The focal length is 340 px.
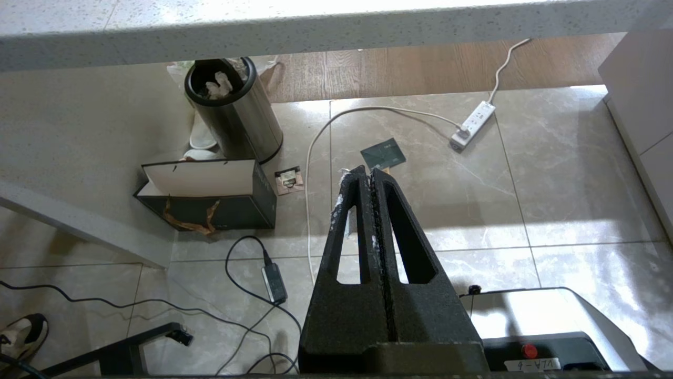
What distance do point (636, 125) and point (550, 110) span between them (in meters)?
0.26

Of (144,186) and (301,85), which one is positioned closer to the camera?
(144,186)

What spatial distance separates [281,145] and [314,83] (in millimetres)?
320

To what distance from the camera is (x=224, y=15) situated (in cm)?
28.8

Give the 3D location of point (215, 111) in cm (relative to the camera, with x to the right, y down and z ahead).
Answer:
(-33.9, -22.5, 95.3)

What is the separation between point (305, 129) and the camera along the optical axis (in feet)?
4.13

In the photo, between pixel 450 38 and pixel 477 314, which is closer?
pixel 450 38

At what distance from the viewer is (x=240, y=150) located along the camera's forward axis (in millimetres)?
1112

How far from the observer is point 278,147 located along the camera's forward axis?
4.001 ft

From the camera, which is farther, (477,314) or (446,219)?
(446,219)

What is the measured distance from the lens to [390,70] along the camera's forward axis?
1378mm

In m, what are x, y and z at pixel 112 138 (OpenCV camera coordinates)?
(-0.545, -0.132, 0.825)

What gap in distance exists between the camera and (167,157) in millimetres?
1052

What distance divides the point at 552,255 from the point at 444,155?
452 mm

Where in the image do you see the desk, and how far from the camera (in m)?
(263, 21), 0.288 m

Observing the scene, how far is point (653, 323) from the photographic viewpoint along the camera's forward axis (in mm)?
912

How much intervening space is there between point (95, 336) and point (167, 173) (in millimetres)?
543

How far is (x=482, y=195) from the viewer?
1114 millimetres
